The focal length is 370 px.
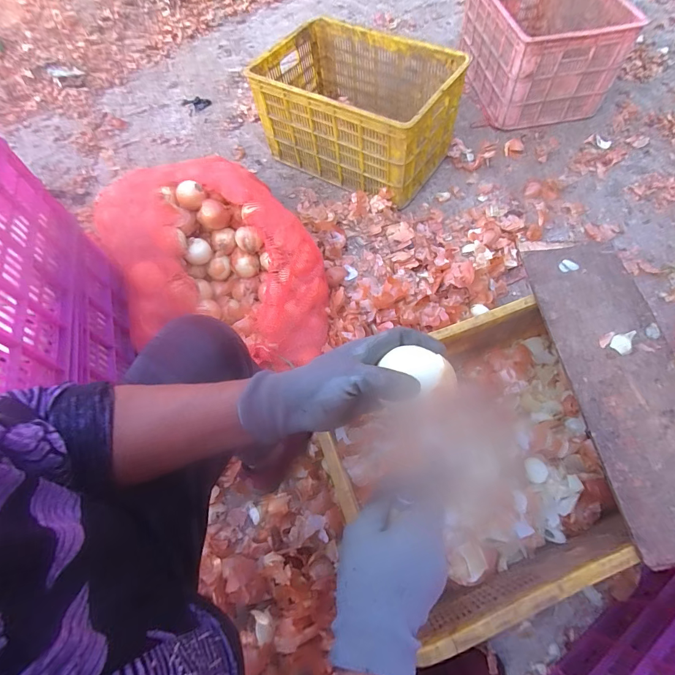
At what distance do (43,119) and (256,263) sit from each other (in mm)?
1191

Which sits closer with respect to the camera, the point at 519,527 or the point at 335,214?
the point at 519,527

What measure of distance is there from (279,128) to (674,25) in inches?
62.90

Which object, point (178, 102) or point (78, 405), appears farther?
point (178, 102)

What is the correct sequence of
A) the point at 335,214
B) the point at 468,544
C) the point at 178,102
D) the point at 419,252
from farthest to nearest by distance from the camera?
the point at 178,102 > the point at 335,214 > the point at 419,252 > the point at 468,544

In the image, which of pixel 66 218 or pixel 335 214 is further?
pixel 335 214

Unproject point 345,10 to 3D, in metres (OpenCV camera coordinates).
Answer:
(0.040, -1.516, 1.651)

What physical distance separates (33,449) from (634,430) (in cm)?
64.5

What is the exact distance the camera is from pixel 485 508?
1.908ft

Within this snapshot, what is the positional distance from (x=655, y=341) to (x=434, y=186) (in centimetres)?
76.1

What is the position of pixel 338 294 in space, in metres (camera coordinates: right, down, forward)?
(0.005, -0.107, 0.911)

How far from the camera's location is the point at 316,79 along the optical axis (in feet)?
3.966

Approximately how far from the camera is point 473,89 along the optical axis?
127.6 centimetres

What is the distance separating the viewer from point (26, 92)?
4.912ft

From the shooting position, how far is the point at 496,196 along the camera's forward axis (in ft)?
3.506

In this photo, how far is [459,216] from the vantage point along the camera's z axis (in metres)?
1.031

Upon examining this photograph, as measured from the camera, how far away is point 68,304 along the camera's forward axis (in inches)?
26.62

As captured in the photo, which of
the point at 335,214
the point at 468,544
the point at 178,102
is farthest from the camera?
the point at 178,102

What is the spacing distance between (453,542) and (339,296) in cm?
56.5

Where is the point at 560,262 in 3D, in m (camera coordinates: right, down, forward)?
(0.381, -0.128, 0.608)

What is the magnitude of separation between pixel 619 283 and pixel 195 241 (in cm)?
85.1

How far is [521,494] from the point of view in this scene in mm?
597

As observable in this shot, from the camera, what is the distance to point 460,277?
898mm
